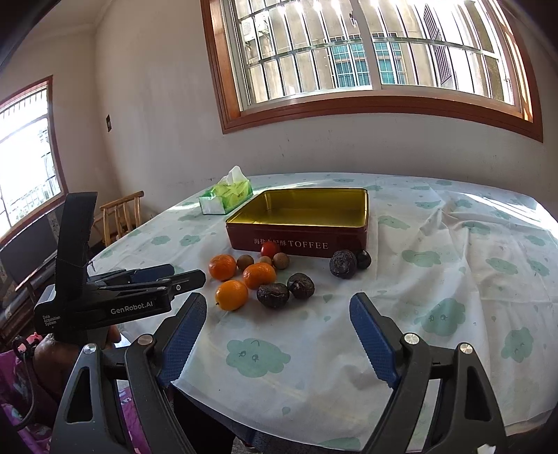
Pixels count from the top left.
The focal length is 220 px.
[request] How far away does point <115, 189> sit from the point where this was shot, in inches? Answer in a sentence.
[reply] Its depth is about 86.3 inches.
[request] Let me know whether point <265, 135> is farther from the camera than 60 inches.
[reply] no
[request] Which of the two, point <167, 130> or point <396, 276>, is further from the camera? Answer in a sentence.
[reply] It would be point <167, 130>.
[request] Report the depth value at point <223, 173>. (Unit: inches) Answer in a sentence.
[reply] Point <223, 173> sits about 45.6 inches away.
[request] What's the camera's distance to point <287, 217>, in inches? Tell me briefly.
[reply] Around 18.2 inches.
